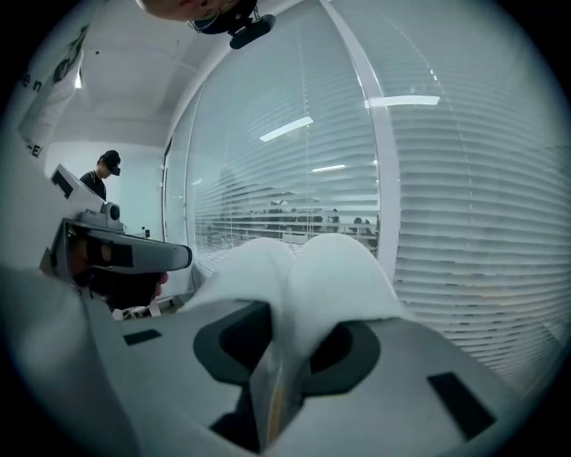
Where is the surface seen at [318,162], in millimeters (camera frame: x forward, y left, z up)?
(291, -58, 155)

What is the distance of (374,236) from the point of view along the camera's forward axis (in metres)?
0.236

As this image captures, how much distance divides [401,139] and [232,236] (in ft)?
1.899

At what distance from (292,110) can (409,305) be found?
1.835 feet

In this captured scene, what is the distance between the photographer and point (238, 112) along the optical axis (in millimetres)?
433

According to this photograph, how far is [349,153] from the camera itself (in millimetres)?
249

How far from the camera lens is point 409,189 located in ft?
0.636

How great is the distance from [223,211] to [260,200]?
219 millimetres

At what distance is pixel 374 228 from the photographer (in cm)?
23.4

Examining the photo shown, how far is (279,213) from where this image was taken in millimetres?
366

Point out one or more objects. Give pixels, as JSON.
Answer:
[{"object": "slippers", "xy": [308, 268]}, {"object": "cap", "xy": [109, 157]}]

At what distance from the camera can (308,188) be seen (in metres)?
0.312

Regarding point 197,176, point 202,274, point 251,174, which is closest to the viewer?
point 251,174

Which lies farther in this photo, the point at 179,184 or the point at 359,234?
the point at 179,184

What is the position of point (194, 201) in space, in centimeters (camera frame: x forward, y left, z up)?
(67.8, 57.5, 16.2)

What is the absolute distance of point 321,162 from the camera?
0.940 ft

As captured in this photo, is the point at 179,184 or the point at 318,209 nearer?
the point at 318,209

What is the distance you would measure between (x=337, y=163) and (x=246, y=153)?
32.3cm
